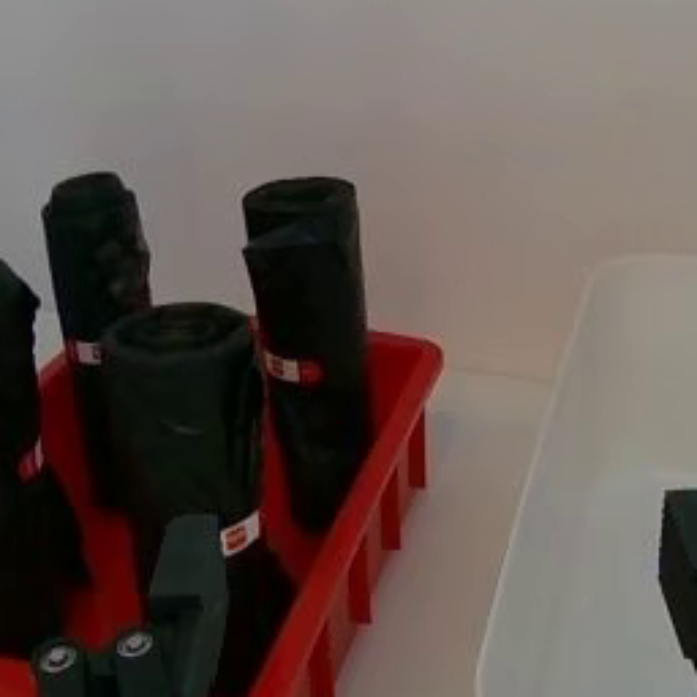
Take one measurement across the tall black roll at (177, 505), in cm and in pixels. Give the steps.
Actual span ~ 4.1 cm
Edges: (131, 513), (260, 493)
Span in pixels = sqrt((260 - 131)**2 + (513 - 493)**2) = 131 px
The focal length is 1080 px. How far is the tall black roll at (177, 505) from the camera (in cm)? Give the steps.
Depth = focal length * actual span / span in pixels = 1080 * 4.1 / 131 = 33.8 cm
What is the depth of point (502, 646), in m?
0.299
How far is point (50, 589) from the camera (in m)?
0.413
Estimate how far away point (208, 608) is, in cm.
14.6
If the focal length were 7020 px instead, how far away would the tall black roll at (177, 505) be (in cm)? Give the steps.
Depth = focal length * actual span / span in pixels = 7020 * 4.1 / 131 = 219.7 cm
